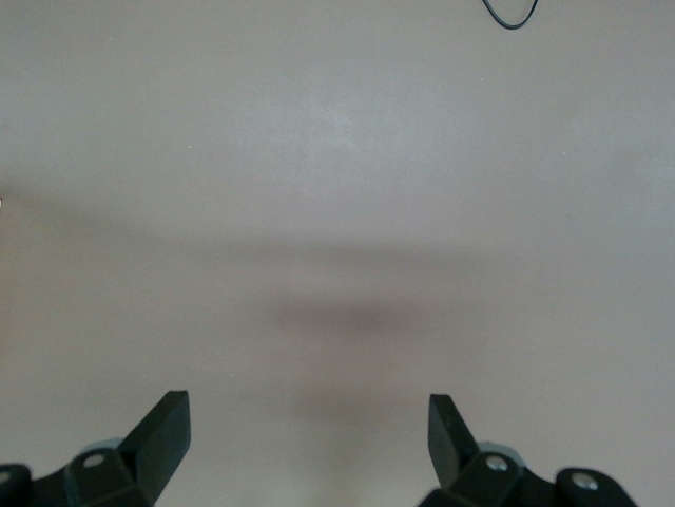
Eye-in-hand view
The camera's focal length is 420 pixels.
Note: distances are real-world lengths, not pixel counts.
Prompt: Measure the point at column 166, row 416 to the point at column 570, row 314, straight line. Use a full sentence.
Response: The distance from the point at column 166, row 416 to the point at column 570, row 314 is 60.0cm.

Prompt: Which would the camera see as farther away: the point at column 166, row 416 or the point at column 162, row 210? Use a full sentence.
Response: In terms of distance to the camera, between the point at column 166, row 416 and the point at column 162, row 210 the larger belongs to the point at column 162, row 210.

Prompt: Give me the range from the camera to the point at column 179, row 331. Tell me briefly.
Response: The depth of the point at column 179, row 331 is 59.8cm.

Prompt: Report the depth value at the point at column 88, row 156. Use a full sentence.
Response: From where the picture was taken, the point at column 88, row 156 is about 55.2cm away.

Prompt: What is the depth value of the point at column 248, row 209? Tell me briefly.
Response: The depth of the point at column 248, row 209 is 56.4cm.

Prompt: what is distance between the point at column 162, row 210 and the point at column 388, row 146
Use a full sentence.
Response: As the crow flies, the point at column 162, row 210 to the point at column 388, row 146 is 31.3cm.

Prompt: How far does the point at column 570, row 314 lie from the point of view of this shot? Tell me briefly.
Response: The depth of the point at column 570, row 314 is 59.2cm.

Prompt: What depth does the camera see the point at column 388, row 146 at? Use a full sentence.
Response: The point at column 388, row 146 is at a depth of 54.8cm.

